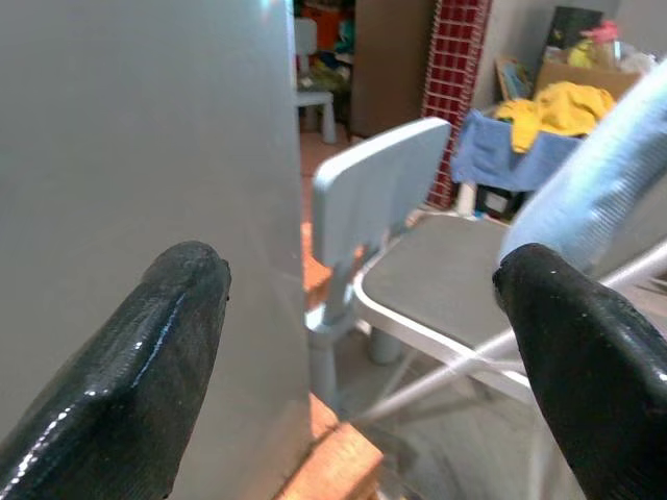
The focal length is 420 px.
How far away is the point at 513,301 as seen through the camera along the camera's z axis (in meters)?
0.097

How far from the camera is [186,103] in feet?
0.943

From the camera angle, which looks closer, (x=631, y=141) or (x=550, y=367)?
(x=550, y=367)

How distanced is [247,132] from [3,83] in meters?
0.169

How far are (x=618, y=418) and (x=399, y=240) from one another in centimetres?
78.2

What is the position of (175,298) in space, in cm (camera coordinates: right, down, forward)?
(-2.7, 0.9, 7.1)

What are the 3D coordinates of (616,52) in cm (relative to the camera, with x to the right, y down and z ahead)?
(92.2, -63.9, 137.3)

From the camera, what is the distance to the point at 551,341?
80mm

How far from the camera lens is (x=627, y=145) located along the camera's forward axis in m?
0.541

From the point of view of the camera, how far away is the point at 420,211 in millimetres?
898

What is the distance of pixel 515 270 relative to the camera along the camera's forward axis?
0.096 meters

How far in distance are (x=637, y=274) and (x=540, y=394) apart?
1.337 ft

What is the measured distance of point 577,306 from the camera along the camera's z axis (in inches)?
2.91

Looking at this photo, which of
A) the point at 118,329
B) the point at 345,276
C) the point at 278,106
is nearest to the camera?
the point at 118,329

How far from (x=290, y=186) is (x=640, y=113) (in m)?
0.474

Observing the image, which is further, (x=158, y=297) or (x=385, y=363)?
(x=385, y=363)

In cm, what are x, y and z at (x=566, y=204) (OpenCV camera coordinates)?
(32.3, -6.0, 58.6)

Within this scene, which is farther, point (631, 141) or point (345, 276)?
point (345, 276)

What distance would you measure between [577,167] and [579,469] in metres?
0.654

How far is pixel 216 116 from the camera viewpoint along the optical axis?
1.027ft

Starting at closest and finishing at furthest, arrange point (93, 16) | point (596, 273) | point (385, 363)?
point (93, 16)
point (596, 273)
point (385, 363)

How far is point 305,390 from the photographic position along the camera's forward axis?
1.998 feet

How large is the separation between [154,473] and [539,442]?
657mm
